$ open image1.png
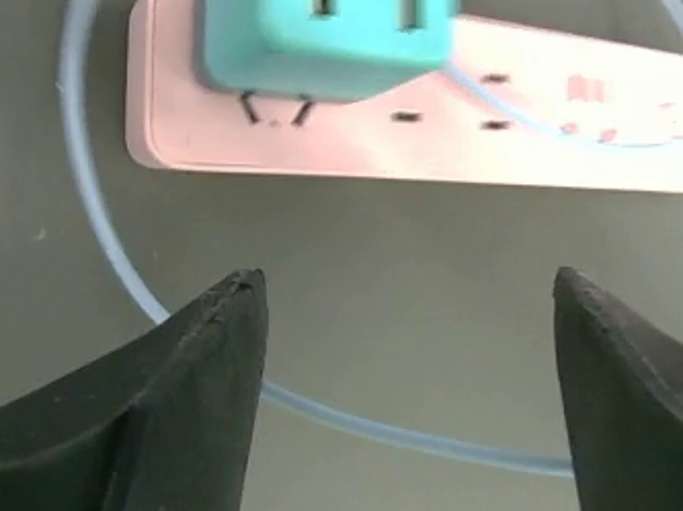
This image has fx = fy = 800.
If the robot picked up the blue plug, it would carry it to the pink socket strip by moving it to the right in the frame.
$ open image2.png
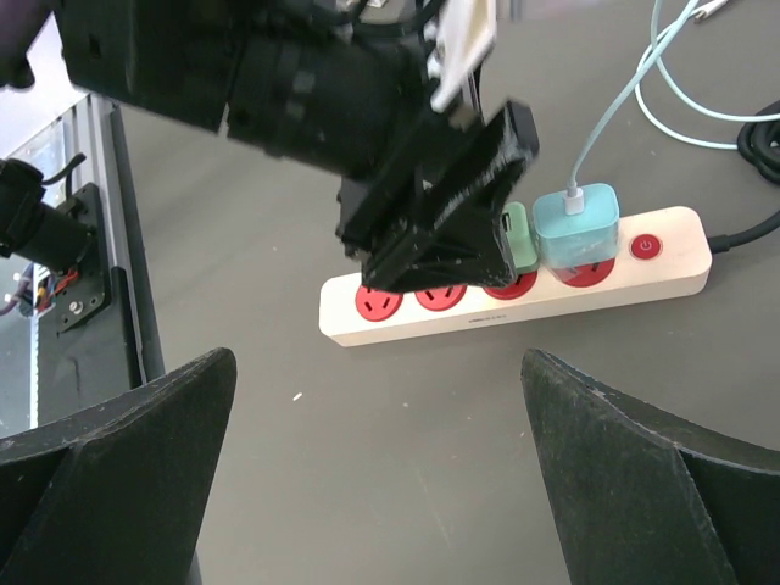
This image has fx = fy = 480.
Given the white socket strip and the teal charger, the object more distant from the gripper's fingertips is the white socket strip.
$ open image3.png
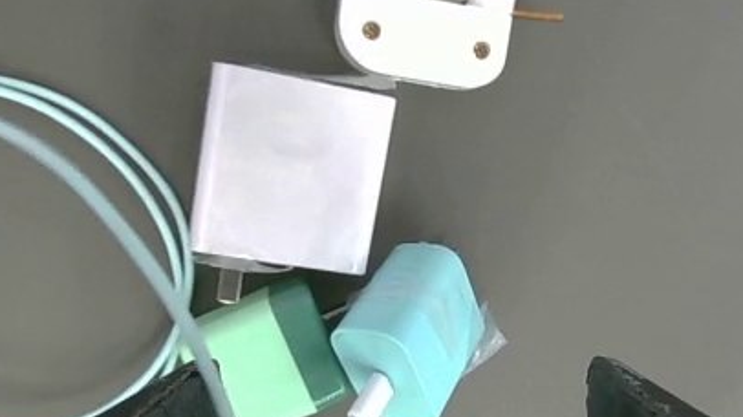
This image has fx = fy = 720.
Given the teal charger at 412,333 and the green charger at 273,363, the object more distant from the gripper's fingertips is the green charger.
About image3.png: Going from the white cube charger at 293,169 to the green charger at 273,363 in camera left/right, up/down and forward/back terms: 0.8 centimetres left, 5.8 centimetres down and 1.2 centimetres forward.
